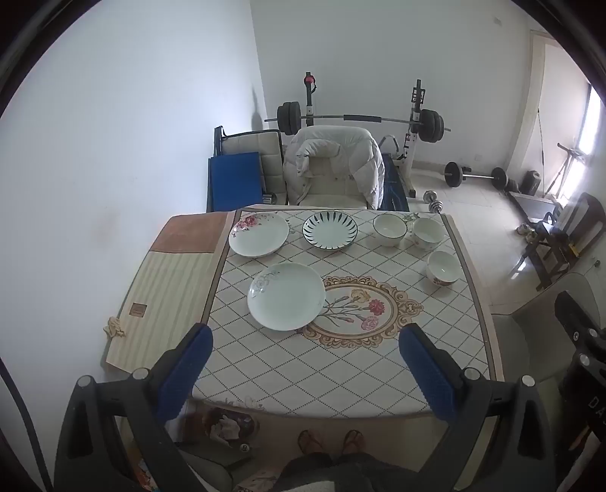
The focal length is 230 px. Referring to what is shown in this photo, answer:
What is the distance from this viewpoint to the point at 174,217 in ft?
2.990

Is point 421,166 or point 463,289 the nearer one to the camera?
point 463,289

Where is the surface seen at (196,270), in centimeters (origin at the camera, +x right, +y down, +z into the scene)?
(-36.0, 4.4, 71.3)

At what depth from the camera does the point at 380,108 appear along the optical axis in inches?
75.25

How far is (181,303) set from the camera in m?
0.635

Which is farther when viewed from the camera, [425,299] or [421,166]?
[421,166]

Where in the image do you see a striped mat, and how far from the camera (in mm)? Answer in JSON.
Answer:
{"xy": [167, 299], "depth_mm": 646}

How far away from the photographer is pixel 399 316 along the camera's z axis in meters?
0.563

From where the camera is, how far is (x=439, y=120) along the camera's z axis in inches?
59.10

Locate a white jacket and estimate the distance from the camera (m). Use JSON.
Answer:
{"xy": [333, 167], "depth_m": 1.244}

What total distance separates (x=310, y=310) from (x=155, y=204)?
2.508ft

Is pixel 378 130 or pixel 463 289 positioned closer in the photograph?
pixel 463 289

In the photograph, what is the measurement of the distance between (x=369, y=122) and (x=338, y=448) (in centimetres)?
259.6

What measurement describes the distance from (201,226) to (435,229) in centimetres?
86.2

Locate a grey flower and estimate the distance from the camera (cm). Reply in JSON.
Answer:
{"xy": [286, 296], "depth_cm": 63.1}

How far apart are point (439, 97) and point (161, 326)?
9.196 ft

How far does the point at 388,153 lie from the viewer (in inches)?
84.96

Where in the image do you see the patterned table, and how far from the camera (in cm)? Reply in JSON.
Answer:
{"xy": [341, 371], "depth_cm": 49.0}

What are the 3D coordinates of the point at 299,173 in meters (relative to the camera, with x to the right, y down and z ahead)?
(-0.028, -0.468, 1.231)

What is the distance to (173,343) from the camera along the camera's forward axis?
0.552m

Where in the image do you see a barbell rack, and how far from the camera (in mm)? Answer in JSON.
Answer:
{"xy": [360, 118], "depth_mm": 1728}

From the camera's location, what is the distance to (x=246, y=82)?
1.494 metres
